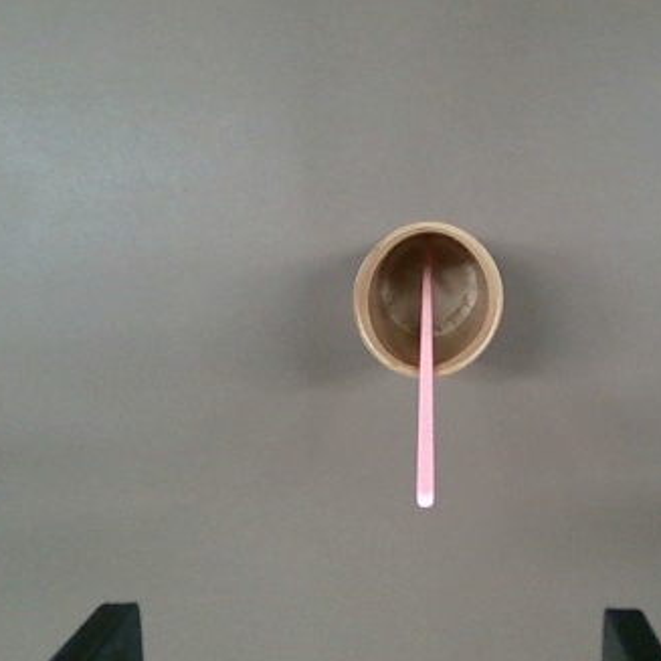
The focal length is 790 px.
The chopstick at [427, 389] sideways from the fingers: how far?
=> About 1.1 cm right, I think.
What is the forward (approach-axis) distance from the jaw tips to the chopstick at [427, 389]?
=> 24.7 cm in the pointing direction.
